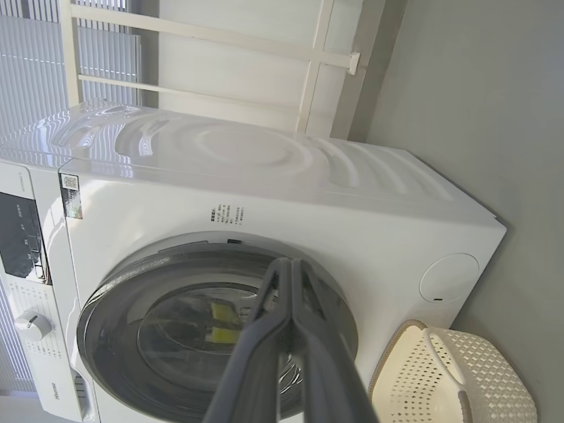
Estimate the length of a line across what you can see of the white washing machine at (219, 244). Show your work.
Physical size ≈ 80.1 cm
Edge pixels: (8, 299), (451, 184)
Size in pixels = √((451 − 8)² + (299 − 184)²) = 458 px
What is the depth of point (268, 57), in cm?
111.3
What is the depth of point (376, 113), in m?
1.111
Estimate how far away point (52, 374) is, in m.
0.612
